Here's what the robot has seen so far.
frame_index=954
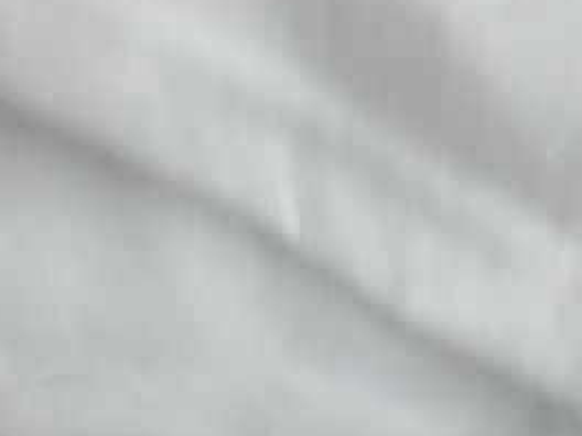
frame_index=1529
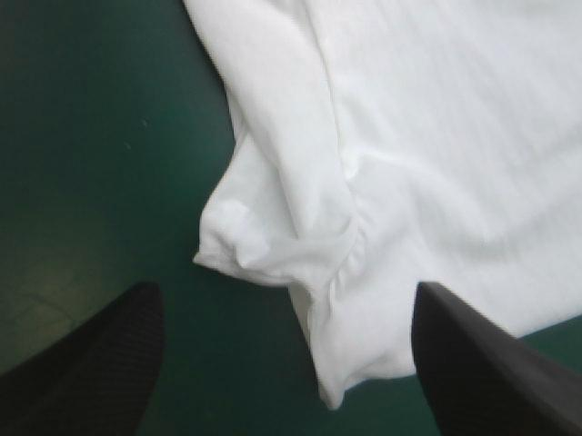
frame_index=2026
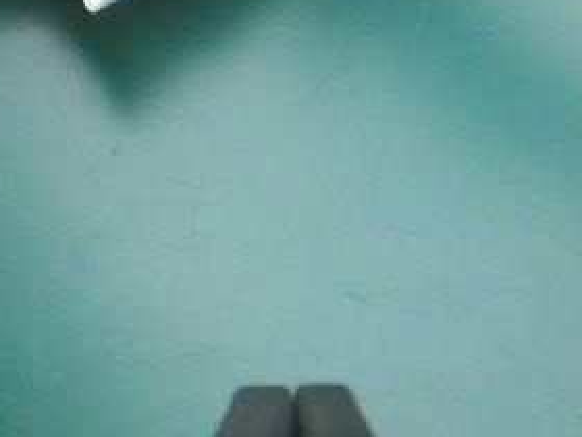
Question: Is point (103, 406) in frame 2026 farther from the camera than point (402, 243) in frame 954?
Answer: yes

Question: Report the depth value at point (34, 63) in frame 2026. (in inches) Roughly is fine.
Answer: roughly 15 inches

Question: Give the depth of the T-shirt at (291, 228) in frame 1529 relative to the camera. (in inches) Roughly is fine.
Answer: roughly 9 inches

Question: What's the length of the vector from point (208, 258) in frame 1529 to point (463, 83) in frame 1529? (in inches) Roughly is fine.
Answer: roughly 6 inches

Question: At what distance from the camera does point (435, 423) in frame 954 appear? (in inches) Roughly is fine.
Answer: roughly 6 inches

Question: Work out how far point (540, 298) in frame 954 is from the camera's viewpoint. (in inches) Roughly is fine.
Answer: roughly 6 inches

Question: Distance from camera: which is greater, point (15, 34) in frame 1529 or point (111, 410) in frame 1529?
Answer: point (15, 34) in frame 1529

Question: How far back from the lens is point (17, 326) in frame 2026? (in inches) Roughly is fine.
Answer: roughly 14 inches

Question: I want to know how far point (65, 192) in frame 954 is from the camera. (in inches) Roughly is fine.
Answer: roughly 6 inches

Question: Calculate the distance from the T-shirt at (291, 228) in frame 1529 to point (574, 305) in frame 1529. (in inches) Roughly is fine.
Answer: roughly 6 inches

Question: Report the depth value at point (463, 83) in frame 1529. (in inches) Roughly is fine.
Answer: roughly 9 inches

